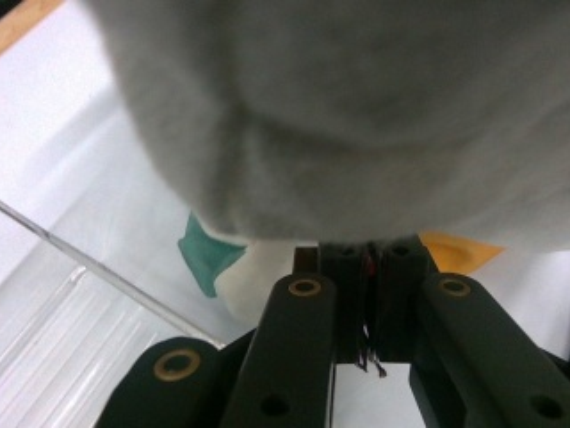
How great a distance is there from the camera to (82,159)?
9.73 inches

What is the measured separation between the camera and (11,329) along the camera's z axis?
20.3cm

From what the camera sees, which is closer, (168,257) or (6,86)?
(168,257)

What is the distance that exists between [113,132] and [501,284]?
0.237 meters

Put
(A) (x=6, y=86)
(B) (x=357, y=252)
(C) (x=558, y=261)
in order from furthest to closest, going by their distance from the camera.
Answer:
(A) (x=6, y=86) → (C) (x=558, y=261) → (B) (x=357, y=252)

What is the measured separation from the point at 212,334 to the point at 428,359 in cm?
12.7

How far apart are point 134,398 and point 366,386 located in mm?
127

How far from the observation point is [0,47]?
35.1 cm

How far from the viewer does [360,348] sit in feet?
0.278

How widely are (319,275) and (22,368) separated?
18.2 centimetres

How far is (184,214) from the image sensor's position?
0.214m

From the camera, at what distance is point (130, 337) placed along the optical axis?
0.189m

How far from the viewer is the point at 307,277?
79mm

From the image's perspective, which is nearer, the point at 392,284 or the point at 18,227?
the point at 392,284

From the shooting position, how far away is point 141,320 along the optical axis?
192 millimetres

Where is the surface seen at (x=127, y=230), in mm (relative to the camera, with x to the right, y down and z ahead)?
(-84, 9, 217)

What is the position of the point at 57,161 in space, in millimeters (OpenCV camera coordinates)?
(-139, -32, 250)

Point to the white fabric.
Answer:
[389, 107]
